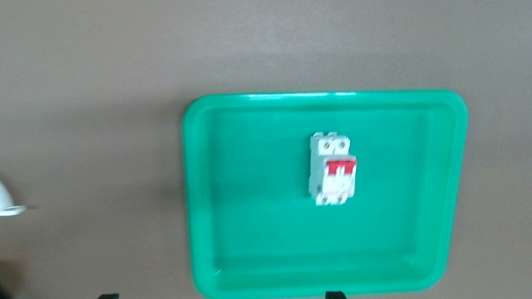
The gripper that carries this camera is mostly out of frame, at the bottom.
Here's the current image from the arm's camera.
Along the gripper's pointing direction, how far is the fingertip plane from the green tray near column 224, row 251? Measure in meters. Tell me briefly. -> About 0.298 m, forward only.
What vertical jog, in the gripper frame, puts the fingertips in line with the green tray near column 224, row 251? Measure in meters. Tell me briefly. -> It's 0.083 m down in the gripper's frame.
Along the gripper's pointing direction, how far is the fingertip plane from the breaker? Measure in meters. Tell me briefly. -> About 0.216 m, forward only.
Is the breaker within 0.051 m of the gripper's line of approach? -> No.
